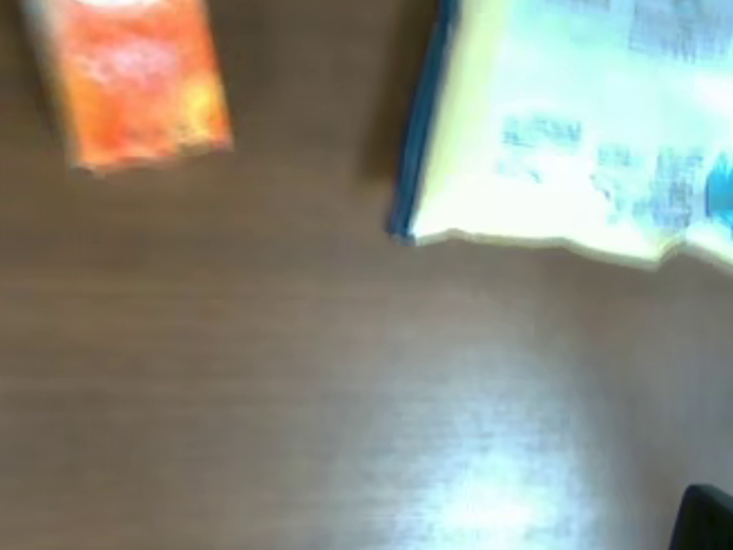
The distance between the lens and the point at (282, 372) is 30.1 cm.
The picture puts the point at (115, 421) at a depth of 28.4 cm.
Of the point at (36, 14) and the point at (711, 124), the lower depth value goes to the point at (36, 14).
